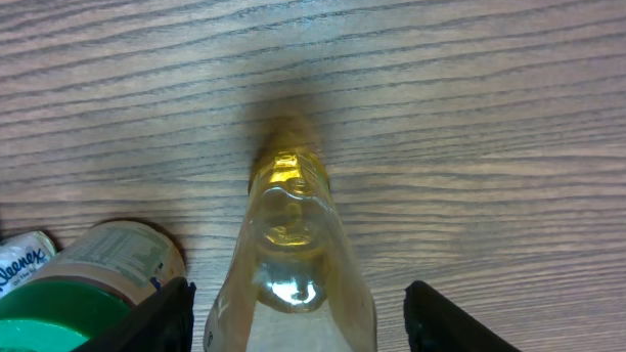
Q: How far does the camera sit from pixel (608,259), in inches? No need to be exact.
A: 9
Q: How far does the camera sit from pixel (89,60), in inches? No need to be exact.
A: 7
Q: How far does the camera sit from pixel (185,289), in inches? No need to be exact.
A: 3
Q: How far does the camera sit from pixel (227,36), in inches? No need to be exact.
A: 7
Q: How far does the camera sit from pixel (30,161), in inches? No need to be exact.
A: 7
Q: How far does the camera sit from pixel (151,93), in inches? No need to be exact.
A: 7
